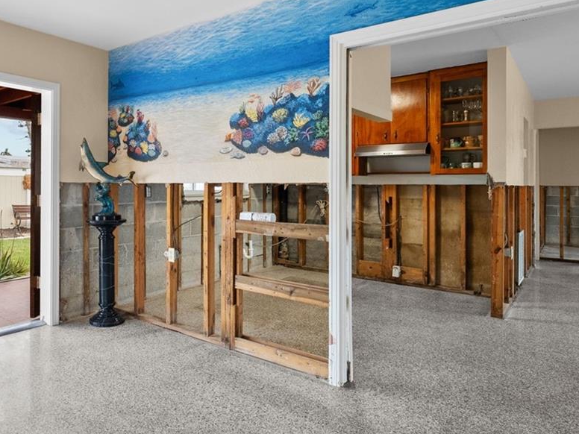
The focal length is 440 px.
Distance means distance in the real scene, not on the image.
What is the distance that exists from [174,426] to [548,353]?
3087mm

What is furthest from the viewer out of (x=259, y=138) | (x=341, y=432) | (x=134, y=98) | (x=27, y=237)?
(x=27, y=237)

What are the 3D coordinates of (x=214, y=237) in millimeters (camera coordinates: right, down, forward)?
(-671, 169, 3684)

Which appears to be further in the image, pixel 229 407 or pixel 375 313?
pixel 375 313

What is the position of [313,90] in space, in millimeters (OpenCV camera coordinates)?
(112, -864, 3094)

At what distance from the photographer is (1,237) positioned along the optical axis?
20.0 feet

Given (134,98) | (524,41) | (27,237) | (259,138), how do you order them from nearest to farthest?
(259,138) → (134,98) → (524,41) → (27,237)

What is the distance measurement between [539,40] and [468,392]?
136 inches

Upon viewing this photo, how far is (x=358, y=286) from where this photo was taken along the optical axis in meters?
6.26

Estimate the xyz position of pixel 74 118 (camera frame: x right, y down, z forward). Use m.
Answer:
(-2.04, -0.94, 3.76)

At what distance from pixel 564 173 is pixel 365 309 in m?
5.55

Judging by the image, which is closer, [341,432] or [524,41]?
[341,432]

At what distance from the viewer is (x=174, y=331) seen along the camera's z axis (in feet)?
12.6

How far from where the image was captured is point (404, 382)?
3216mm

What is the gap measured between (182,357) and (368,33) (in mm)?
2582

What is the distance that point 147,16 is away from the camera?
131 inches

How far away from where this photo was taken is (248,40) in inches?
131

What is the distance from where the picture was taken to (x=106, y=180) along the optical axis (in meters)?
3.72

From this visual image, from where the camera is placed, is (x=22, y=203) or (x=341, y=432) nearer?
(x=341, y=432)

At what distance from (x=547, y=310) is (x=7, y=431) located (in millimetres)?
5336

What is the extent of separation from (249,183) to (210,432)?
1.85m

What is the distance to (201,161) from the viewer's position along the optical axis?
361 centimetres

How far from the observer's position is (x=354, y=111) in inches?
143
